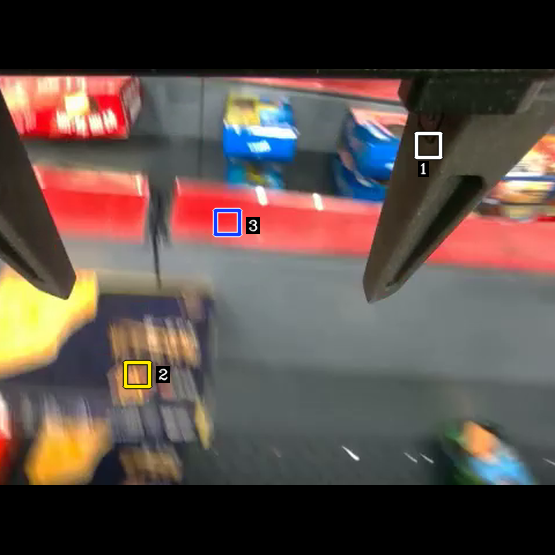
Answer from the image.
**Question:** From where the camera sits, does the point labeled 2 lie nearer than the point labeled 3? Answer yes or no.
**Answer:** yes

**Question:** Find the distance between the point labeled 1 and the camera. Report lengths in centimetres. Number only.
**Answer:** 8.2

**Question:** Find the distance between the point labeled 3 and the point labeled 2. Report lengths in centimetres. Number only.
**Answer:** 11.9

